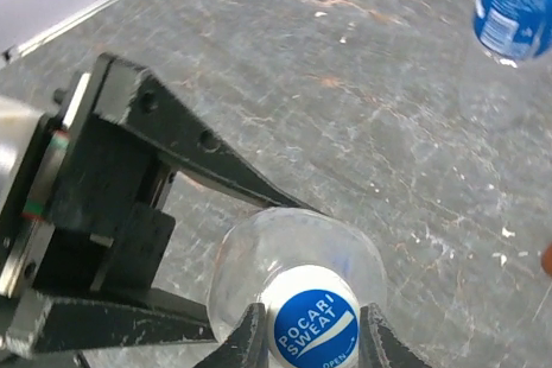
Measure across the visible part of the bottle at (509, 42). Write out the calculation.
Real span ≈ 6.0 cm
Endpoints: (469, 32), (547, 52)
Span in the image = √((547 - 469)² + (52 - 32)²) = 81 px
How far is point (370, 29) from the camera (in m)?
0.538
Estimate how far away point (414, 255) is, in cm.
43.5
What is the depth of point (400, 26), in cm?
53.5
